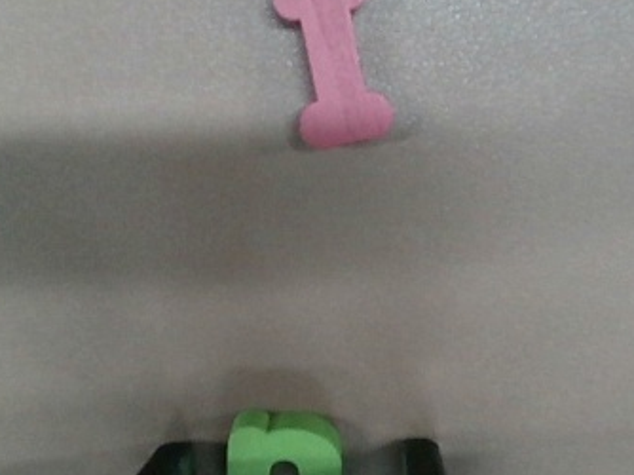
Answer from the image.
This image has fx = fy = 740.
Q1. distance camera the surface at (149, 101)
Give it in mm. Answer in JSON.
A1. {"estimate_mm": 140}

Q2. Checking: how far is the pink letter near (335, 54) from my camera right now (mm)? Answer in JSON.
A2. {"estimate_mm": 132}

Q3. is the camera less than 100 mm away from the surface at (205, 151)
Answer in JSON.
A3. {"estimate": false}

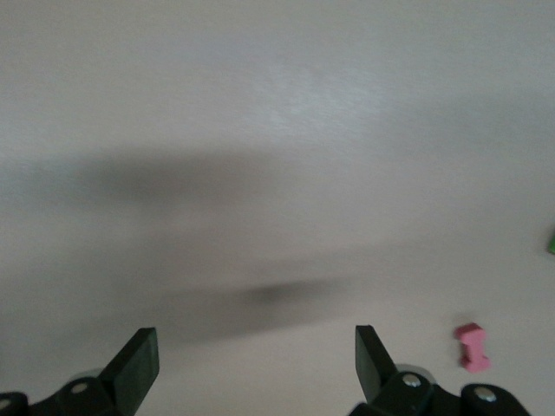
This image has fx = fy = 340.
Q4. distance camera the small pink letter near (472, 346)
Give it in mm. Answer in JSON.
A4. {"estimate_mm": 227}

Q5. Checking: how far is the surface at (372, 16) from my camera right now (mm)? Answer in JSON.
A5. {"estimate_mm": 185}

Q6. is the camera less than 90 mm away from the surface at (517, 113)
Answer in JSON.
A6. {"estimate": false}

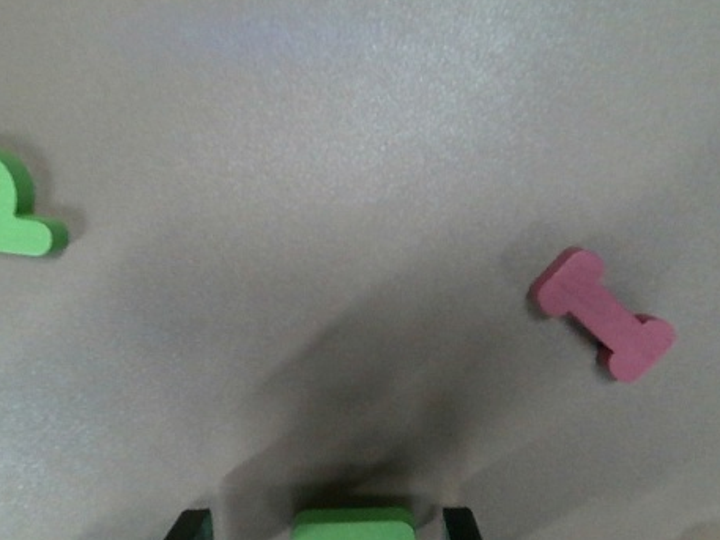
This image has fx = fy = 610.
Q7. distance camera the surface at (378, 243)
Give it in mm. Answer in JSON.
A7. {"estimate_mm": 147}

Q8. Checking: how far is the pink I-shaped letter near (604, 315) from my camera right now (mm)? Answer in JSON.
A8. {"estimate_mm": 139}

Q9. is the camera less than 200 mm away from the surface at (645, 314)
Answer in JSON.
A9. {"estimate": true}

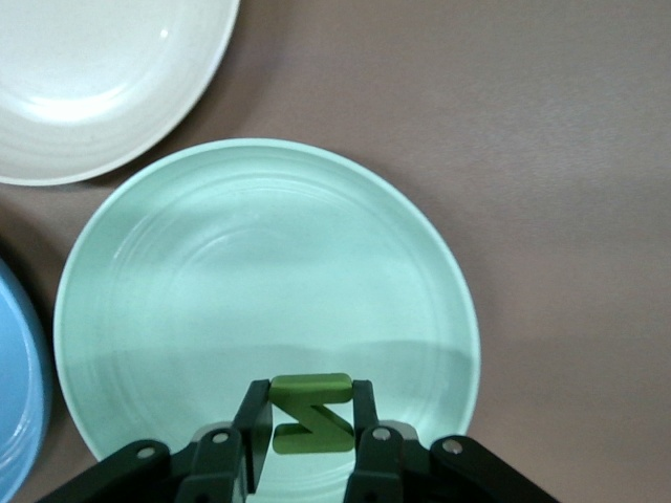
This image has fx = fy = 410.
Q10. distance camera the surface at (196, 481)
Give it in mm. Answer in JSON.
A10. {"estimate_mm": 90}

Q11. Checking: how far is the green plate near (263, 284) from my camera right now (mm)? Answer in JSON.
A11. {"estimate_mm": 208}

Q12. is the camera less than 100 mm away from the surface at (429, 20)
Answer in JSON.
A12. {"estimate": false}

